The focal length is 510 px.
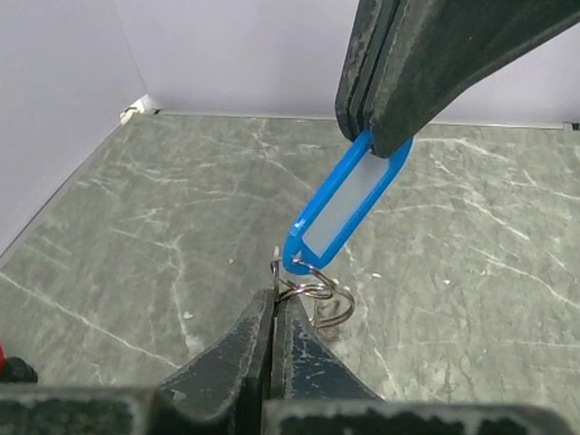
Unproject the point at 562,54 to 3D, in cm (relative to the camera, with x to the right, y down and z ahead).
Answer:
(32.9, -19.7, 61.9)

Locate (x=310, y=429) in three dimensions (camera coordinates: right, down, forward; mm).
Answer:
(1, 14, 33)

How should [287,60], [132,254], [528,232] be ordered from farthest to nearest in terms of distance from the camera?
[287,60] → [132,254] → [528,232]

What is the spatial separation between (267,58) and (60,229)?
363mm

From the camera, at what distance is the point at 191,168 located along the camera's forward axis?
67.5cm

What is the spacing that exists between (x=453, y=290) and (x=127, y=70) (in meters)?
0.605

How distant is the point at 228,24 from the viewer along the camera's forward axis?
0.723m

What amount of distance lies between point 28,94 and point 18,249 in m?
0.192

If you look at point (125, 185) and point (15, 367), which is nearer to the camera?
point (15, 367)

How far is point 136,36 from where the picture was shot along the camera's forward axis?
78.3 centimetres

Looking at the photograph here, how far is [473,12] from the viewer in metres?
0.109

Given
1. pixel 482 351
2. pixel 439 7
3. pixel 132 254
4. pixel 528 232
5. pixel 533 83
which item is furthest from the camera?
pixel 533 83

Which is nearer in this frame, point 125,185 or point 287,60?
point 125,185

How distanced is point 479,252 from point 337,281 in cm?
14.3

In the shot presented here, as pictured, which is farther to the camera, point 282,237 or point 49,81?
point 49,81

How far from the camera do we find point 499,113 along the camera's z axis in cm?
69.2

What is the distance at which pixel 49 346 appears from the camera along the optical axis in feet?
1.635

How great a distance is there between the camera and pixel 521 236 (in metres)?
0.504

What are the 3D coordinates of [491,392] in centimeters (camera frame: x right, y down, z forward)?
(15.9, 13.8, 39.3)

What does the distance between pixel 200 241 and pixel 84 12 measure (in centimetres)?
38.0

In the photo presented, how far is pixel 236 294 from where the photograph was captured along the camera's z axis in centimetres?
50.9

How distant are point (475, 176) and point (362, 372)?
0.915 feet

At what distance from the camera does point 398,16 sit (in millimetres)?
103
